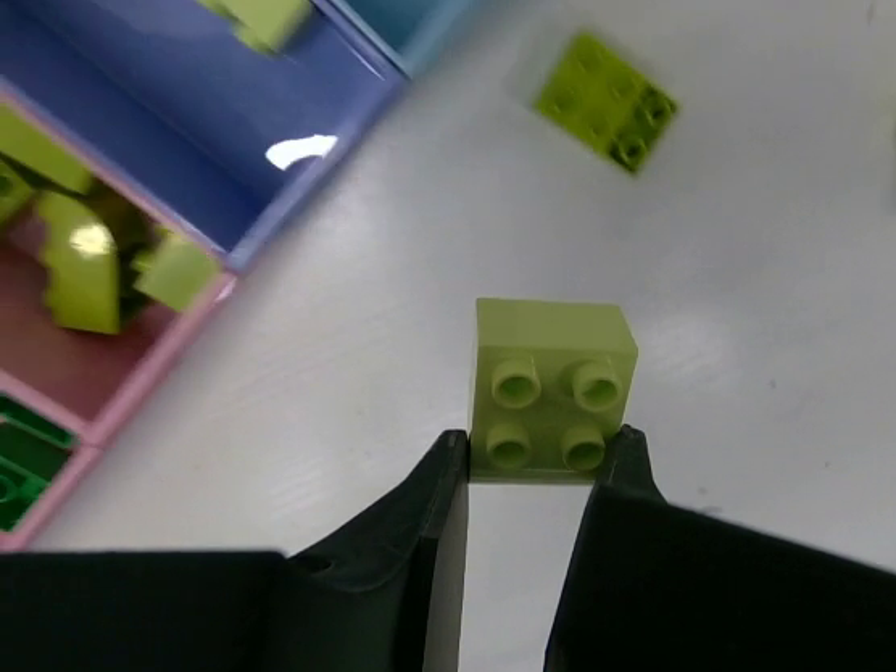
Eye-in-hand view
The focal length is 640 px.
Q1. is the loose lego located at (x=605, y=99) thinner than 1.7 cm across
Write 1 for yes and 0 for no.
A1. 0

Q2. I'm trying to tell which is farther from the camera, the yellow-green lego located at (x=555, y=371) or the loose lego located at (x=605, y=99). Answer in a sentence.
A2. Of the yellow-green lego located at (x=555, y=371) and the loose lego located at (x=605, y=99), the more remote from the camera is the loose lego.

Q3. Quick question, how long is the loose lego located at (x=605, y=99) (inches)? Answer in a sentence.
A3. Lengthwise, the loose lego located at (x=605, y=99) comes in at around 1.9 in.

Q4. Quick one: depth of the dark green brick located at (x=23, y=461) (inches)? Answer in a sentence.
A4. The range from the camera to the dark green brick located at (x=23, y=461) is 9.9 in.

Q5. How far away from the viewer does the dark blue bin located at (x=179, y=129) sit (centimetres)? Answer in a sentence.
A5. The dark blue bin located at (x=179, y=129) sits 22.9 cm from the camera.

